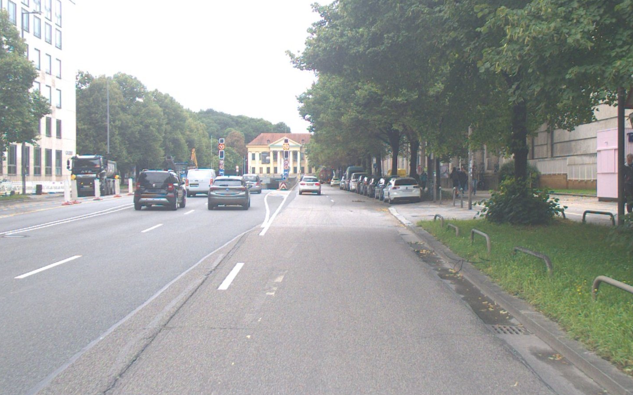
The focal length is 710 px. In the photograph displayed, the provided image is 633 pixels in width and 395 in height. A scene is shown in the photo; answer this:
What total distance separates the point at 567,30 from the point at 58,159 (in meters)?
72.8

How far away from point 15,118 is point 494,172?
38.1 m

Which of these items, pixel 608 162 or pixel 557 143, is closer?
pixel 608 162

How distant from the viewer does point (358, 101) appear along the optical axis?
38.0 m

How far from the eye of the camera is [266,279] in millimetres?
10715

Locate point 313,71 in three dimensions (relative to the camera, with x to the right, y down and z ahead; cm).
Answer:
(-7, -318, 1876)

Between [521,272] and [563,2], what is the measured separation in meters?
3.26

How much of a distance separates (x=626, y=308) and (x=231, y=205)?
2564 centimetres

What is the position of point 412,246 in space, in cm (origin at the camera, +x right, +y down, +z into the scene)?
(217, 105, 1620)

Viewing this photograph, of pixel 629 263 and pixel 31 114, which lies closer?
pixel 629 263

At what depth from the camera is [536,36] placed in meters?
8.04

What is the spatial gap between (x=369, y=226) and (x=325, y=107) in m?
19.8

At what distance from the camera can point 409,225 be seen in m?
22.2

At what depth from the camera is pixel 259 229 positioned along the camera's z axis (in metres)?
20.6

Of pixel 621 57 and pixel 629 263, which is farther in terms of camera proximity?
pixel 629 263

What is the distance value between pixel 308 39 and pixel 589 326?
11593 mm

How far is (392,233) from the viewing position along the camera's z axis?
1947 cm

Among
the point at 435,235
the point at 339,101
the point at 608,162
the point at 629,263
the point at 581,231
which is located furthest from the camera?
the point at 339,101

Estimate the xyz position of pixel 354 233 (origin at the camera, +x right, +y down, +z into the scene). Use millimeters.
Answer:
(1034, 932, 19434)

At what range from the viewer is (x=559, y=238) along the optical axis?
14.9 metres

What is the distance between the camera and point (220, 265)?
1230 cm

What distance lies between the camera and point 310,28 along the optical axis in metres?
17.8

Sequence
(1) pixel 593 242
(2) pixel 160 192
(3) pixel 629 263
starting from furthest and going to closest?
1. (2) pixel 160 192
2. (1) pixel 593 242
3. (3) pixel 629 263
